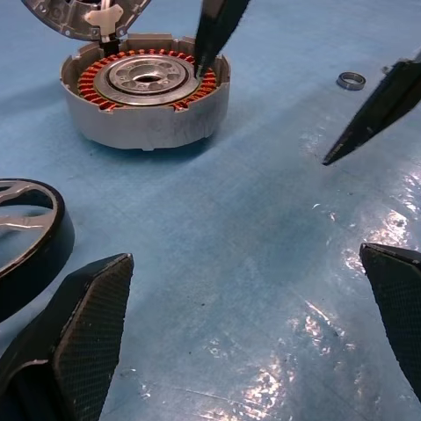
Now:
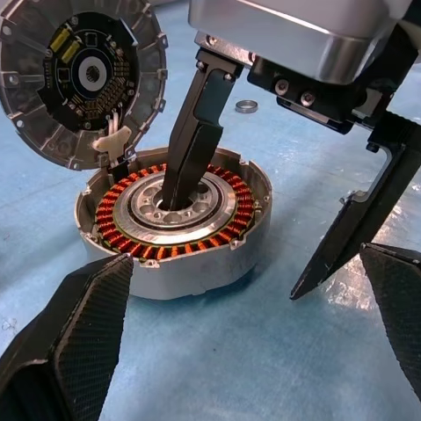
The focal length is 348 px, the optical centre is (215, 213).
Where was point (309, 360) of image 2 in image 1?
[241, 219]
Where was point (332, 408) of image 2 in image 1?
[249, 251]
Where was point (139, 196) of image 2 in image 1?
[118, 68]
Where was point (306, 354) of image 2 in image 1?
[240, 214]
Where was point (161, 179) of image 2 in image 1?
[142, 59]
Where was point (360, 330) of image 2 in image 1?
[293, 205]
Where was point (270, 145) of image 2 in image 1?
[265, 58]
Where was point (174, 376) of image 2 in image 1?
[126, 213]
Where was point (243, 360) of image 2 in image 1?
[185, 211]
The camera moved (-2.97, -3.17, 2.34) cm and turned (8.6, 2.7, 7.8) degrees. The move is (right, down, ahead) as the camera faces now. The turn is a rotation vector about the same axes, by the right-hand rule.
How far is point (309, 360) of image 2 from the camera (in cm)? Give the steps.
Same point in image 1: (241, 219)
Lens distortion: small
Without the rotation = (241, 219) rotated by (-8.6, -2.7, -7.8) degrees = (229, 269)
Disparity in y = 269 - 360 = -91 px
Pixels from centre = 269 - 213 = 56 px
Depth = (focal length * move down - pixels from centre * move ahead) / disparity = (348 * (-3.17) - 56 * 2.34) / (-91) = (-1103.16 - 131.04) / (-91) = -1234.2 / (-91) = 13.6 cm
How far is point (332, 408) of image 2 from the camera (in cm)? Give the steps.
Same point in image 1: (249, 251)
Lens distortion: small
Without the rotation = (249, 251) rotated by (-8.6, -2.7, -7.8) degrees = (242, 301)
Disparity in y = 301 - 408 = -107 px
Pixels from centre = 301 - 213 = 88 px
Depth = (focal length * move down - pixels from centre * move ahead) / disparity = (348 * (-3.17) - 88 * 2.34) / (-107) = (-1103.16 - 205.92) / (-107) = -1309.08 / (-107) = 12.2 cm
